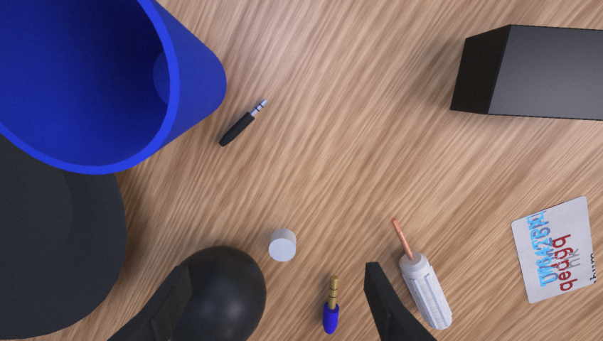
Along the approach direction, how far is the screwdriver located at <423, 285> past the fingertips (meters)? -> 0.036m
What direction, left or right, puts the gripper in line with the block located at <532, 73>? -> right
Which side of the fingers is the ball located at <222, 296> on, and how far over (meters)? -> left by 0.032m
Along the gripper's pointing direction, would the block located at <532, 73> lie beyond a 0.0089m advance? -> yes
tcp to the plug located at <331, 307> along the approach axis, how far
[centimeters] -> 4.9cm
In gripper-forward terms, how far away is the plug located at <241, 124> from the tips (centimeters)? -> 5.4cm
